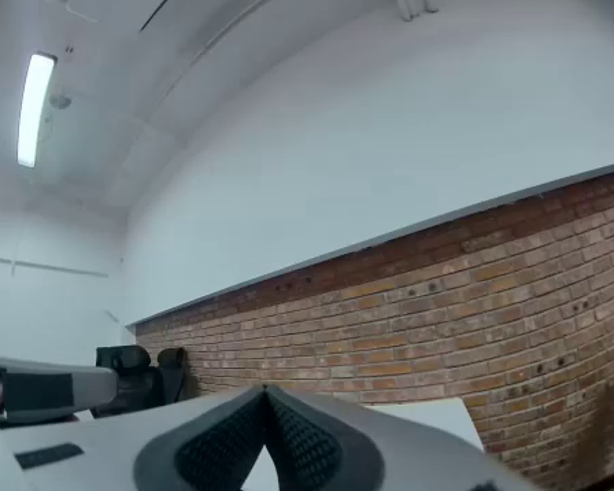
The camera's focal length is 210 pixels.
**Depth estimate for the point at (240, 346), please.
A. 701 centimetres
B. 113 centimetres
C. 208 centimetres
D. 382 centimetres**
B

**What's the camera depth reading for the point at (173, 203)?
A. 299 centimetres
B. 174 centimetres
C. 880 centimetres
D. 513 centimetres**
B

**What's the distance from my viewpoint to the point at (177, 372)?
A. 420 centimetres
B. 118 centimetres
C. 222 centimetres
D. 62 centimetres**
B

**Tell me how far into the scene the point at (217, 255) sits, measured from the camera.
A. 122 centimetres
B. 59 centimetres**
A

